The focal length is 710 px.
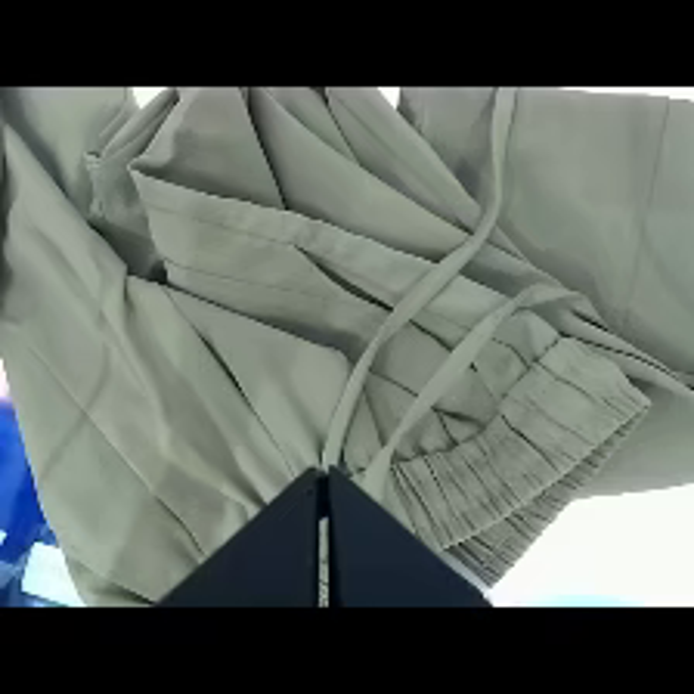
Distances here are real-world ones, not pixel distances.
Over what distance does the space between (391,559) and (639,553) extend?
0.362 m

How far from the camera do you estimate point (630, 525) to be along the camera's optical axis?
0.421 meters

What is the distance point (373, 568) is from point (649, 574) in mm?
369

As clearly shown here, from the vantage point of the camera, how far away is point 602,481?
1.380 feet

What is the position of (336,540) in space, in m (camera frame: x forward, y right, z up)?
(0.131, 0.006, -0.029)

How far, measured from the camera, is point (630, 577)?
42.0 centimetres

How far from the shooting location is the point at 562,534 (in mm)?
427

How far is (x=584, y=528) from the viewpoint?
1.393 ft

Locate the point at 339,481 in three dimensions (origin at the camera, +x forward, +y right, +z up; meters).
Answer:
(0.156, 0.008, -0.021)

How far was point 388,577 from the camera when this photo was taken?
0.363ft

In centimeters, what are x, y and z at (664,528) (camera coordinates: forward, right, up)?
(41.8, 21.3, -8.4)

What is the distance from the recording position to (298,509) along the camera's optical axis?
0.458 feet

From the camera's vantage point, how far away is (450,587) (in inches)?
4.24

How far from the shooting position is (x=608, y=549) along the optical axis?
0.423 metres
